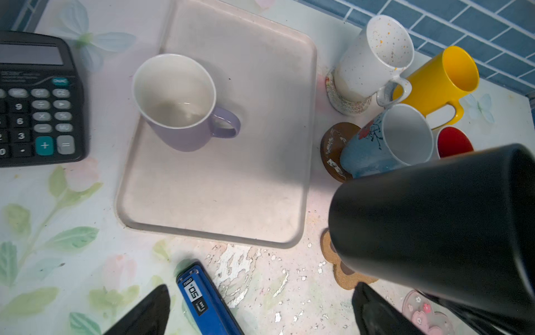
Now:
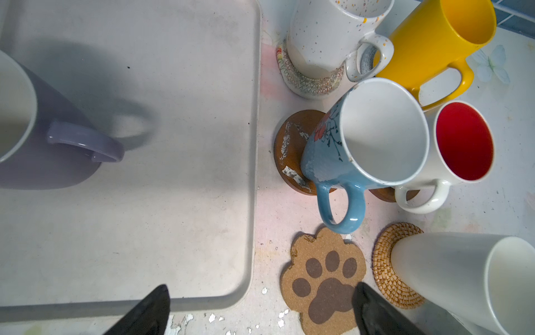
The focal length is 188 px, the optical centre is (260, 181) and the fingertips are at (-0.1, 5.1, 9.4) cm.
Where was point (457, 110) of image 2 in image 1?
[451, 132]
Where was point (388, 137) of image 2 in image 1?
[407, 141]
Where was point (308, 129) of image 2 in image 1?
[345, 135]
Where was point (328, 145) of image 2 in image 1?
[372, 140]
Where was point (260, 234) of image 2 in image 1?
[309, 205]
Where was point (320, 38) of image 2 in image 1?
[363, 75]
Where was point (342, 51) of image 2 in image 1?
[376, 85]
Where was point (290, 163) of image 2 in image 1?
[332, 157]
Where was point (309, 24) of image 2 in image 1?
[356, 65]
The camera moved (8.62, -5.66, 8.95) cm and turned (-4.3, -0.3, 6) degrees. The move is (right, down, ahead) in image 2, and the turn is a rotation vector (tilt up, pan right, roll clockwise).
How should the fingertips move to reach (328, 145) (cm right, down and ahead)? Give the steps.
Match in image 1: (372, 140)
Lens distortion: small
Without the rotation = (372, 140) rotated by (4.3, 0.3, -6) degrees = (370, 113)
Disparity in x = 370 - 328 = 42 px
Pixels from centre = 370 - 260 = 110 px
Depth = (focal length * move right - pixels from centre * move ahead) / disparity = (188 * 8.62 - 110 * 8.95) / 42 = (1620.56 - 984.5) / 42 = 636.06 / 42 = 15.1 cm
Right of the camera ≈ 5.5 cm
Down from the camera ≈ -2.7 cm
Offset = (right, down, depth) - fingertips = (5.5, -2.7, 15.1) - (-0.1, 5.1, 9.4) = (5.6, -7.8, 5.7) cm
Between the fingers? no
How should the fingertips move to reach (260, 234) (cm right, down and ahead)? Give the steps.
Match in image 1: (309, 205)
Lens distortion: small
Without the rotation = (309, 205) rotated by (4.3, 0.3, -6) degrees = (311, 186)
Disparity in x = 311 - 260 = 51 px
Pixels from centre = 311 - 260 = 51 px
Depth = (focal length * move right - pixels from centre * move ahead) / disparity = (188 * 8.62 - 51 * 8.95) / 51 = (1620.56 - 456.45) / 51 = 1164.11 / 51 = 22.8 cm
Right of the camera ≈ 0.0 cm
Down from the camera ≈ 5.9 cm
Offset = (right, down, depth) - fingertips = (0.0, 5.9, 22.8) - (-0.1, 5.1, 9.4) = (0.1, 0.8, 13.4) cm
Between the fingers? no
